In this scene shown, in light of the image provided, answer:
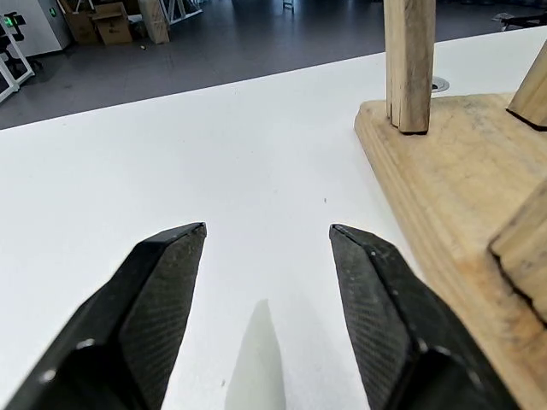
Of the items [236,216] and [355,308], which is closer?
[355,308]

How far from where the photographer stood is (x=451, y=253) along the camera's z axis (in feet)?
0.39

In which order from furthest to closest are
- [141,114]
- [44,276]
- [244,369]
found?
[141,114] → [44,276] → [244,369]

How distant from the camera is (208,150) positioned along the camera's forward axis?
241 millimetres

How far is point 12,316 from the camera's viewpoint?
14.0 cm

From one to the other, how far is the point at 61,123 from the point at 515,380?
431mm

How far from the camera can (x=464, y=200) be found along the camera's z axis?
14.2 centimetres

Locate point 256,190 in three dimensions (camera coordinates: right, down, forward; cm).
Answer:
(-1.3, -2.2, 19.7)

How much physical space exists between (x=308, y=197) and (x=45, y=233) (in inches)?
7.37

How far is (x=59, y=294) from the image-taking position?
0.15 meters

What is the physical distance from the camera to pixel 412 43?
169mm

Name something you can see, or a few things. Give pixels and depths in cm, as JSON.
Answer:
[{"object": "seat board", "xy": [445, 162], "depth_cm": 16.6}]

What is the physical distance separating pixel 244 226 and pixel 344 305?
0.321ft

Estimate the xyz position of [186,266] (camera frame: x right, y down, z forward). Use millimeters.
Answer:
(-28, 16, 83)

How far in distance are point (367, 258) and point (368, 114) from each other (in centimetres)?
18.6

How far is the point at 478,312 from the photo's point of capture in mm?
103

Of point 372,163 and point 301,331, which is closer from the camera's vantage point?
point 301,331

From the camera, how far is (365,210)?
173mm
